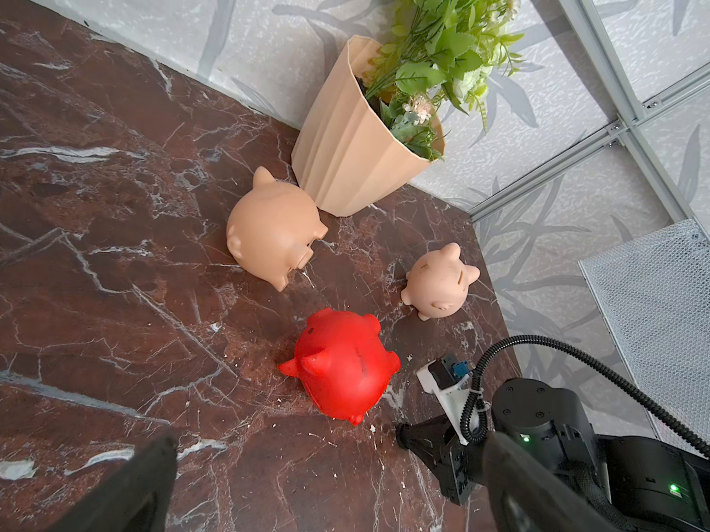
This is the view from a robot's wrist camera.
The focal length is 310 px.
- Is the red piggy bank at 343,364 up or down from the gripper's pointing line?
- down
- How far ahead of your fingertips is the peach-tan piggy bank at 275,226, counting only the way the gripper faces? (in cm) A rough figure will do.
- 26 centimetres
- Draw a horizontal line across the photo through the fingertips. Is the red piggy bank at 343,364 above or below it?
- above
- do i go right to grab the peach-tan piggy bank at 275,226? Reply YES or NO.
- NO
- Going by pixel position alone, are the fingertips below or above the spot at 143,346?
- below
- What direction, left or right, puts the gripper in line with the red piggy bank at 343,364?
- right
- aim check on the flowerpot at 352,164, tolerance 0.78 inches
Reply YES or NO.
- NO
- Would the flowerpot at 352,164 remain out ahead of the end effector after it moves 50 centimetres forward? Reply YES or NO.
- NO
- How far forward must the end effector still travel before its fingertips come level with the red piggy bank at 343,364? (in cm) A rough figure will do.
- 19 centimetres
